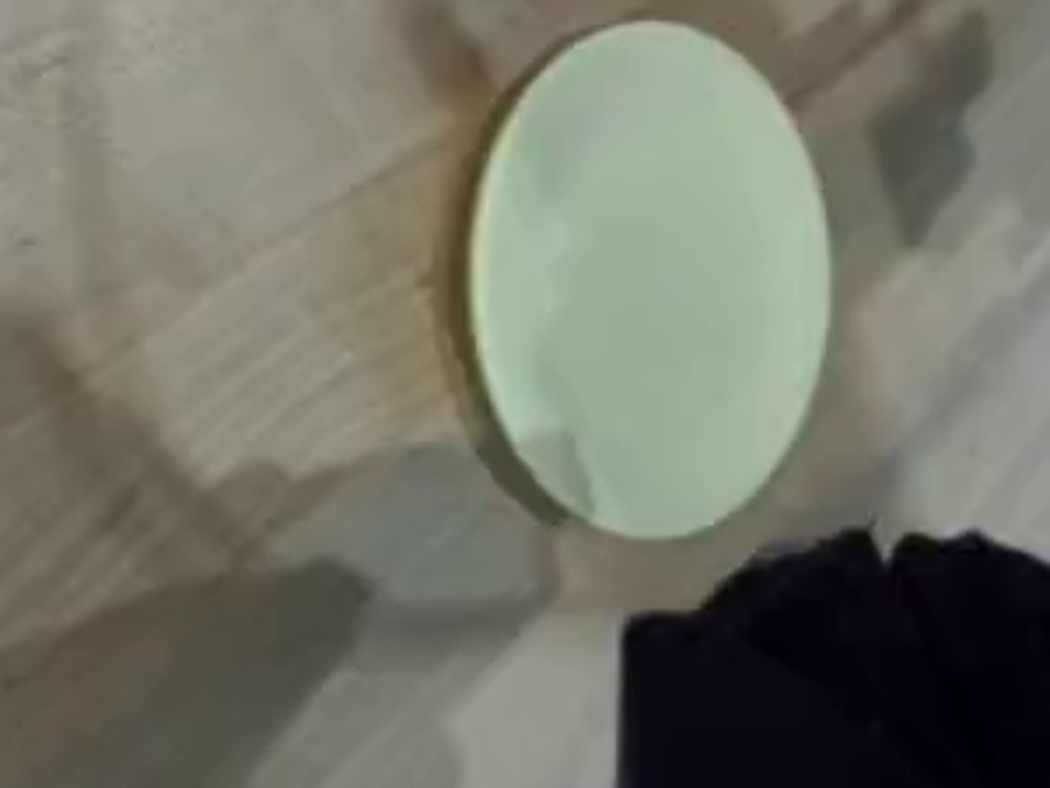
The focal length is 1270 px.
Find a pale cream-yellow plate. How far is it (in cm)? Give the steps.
Location: (652, 211)
Edge pixels: (649, 22), (649, 537)
Size in pixels = 537 - 22 = 515 px
Physical size: about 11.4 cm
Depth = focal length * physical size / size in pixels = 1270 * 11.4 / 515 = 28.1 cm
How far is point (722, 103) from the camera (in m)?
0.296
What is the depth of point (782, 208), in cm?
31.4
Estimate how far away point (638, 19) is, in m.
0.286
